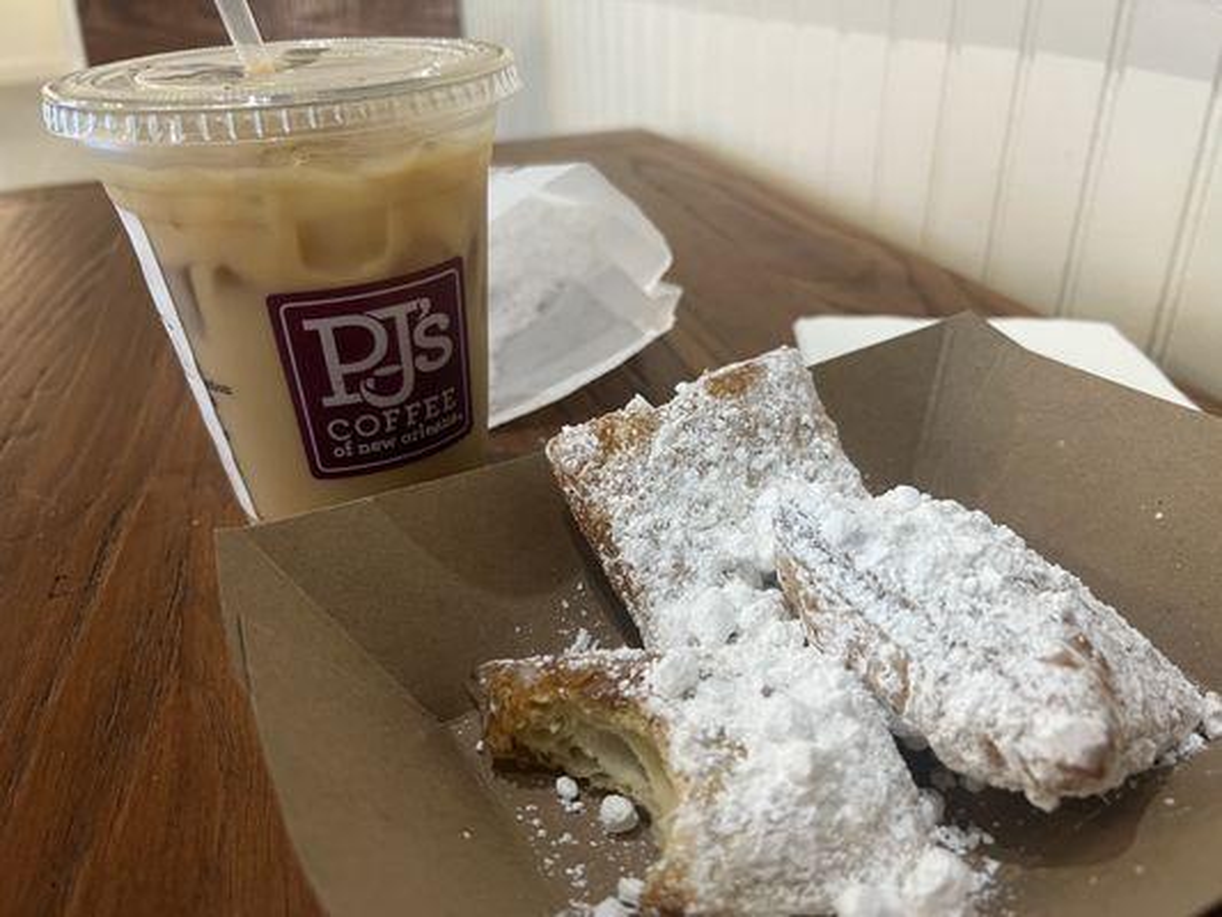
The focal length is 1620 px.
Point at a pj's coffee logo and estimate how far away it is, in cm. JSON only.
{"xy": [377, 370], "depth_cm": 34.6}
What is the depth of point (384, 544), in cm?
33.3
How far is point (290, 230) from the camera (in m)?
0.332
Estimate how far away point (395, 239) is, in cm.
34.1
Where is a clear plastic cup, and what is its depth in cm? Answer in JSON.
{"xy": [310, 251], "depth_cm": 33.4}
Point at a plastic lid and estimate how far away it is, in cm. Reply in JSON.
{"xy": [278, 95], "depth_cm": 32.0}
